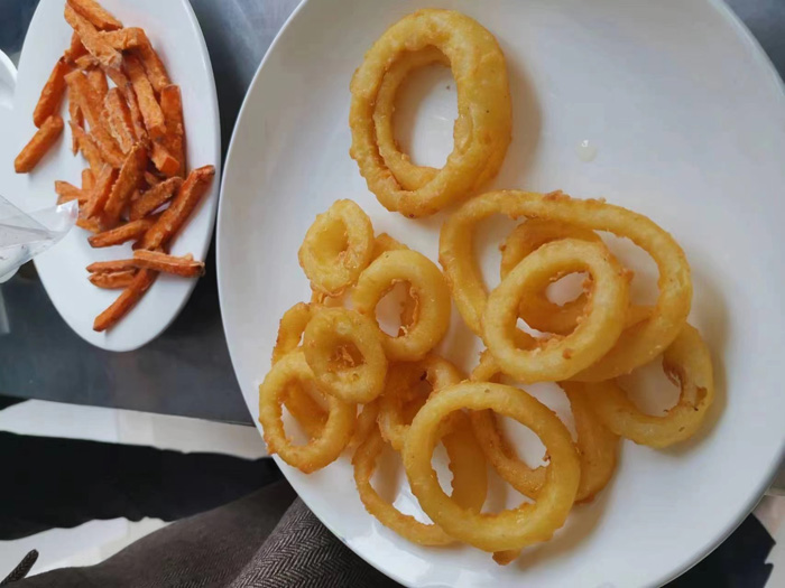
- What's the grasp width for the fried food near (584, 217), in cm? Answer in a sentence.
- The fried food near (584, 217) is approximately 7.6 cm in width.
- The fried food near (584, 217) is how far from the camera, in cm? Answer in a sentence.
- Looking through the camera, the fried food near (584, 217) is about 44.8 cm away.
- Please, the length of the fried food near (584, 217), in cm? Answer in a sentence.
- The maximum extent of the fried food near (584, 217) is roughly 11.0 cm.
